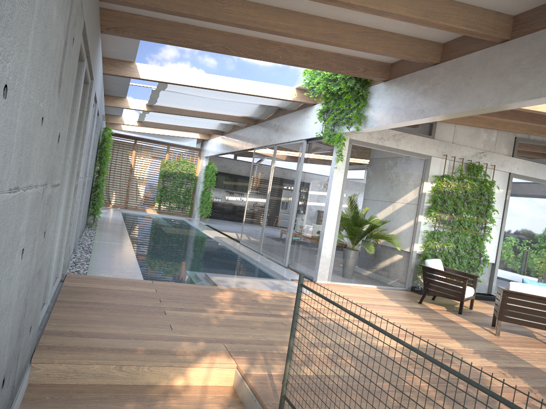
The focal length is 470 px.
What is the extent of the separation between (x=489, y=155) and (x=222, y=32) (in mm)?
6167

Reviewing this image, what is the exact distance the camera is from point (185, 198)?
826 inches

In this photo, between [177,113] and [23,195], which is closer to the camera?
[23,195]

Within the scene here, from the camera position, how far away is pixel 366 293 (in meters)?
8.15

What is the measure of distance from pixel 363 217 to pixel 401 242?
3.20 feet

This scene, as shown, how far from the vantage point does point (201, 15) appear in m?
5.05

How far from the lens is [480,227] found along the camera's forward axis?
9472 millimetres

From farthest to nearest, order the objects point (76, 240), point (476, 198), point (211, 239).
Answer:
point (211, 239)
point (476, 198)
point (76, 240)

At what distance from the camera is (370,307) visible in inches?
274

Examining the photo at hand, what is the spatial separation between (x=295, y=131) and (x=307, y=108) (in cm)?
71

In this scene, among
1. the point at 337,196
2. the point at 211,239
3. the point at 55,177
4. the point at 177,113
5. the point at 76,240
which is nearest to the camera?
the point at 55,177

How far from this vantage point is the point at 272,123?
1213 cm

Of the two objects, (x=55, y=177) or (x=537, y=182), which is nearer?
(x=55, y=177)

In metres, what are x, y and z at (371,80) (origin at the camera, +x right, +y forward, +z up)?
(1.60, 7.67, 2.02)

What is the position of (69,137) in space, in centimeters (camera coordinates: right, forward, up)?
(-195, 453, 65)

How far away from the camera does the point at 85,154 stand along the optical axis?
6333 millimetres

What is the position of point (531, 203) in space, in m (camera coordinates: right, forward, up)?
(5.53, 10.10, 0.03)

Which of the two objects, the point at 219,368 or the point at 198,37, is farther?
the point at 198,37

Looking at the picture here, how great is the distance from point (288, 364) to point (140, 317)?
7.12ft

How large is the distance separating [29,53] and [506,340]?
6.38m

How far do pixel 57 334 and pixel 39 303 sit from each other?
2.16 feet

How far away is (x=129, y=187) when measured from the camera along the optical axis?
20290 millimetres

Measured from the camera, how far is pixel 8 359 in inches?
90.2
